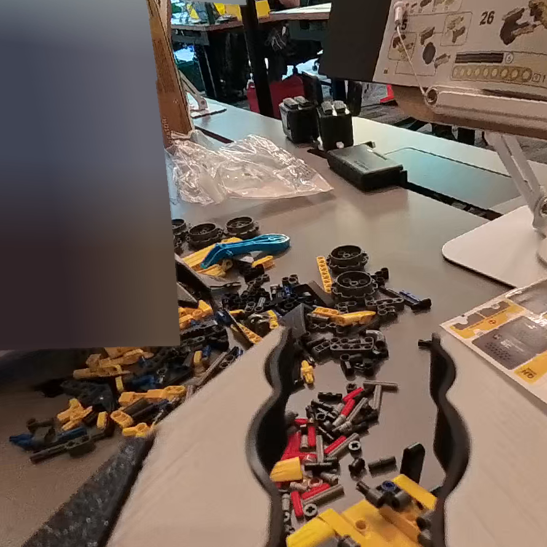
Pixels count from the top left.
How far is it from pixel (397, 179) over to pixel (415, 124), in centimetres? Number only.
277.0

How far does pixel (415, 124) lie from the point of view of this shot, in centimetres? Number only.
320.1

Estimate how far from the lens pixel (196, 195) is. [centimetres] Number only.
68.6

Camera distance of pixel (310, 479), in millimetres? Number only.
261

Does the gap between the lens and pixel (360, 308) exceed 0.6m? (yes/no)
no

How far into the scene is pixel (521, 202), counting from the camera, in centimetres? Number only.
54.2

